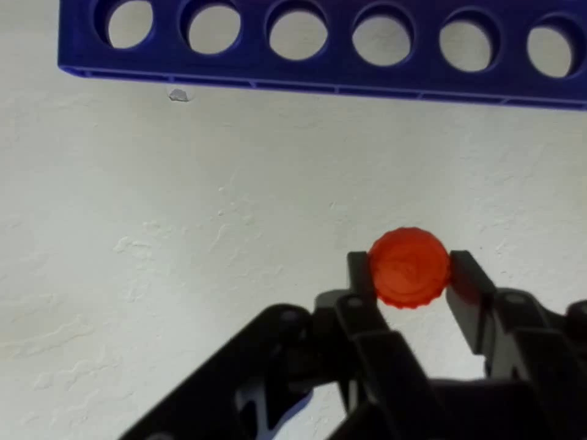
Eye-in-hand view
Going straight from the orange chip at (409,267) to the surface at (425,132) covers 212 millimeters.
Taking depth into account, the surface at (433,121) and the surface at (121,245) are 249 millimeters apart.
The z-distance from the camera to the orange chip at (409,267) is 155 millimeters.
